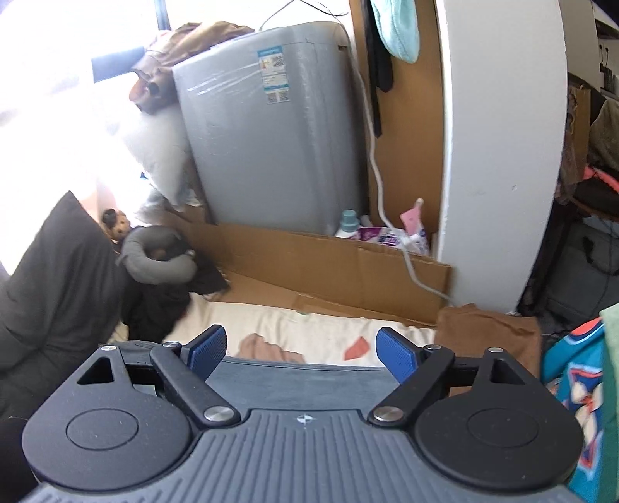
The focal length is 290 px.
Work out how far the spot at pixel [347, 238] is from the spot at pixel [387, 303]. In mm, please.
~212 millimetres
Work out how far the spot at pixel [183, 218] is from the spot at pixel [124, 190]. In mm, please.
~283 millimetres
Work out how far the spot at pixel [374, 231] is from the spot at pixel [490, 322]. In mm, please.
~375 millimetres
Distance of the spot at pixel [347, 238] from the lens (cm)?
~75.6 centimetres
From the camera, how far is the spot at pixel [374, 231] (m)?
~0.740 metres
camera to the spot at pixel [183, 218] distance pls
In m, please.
~0.968 metres
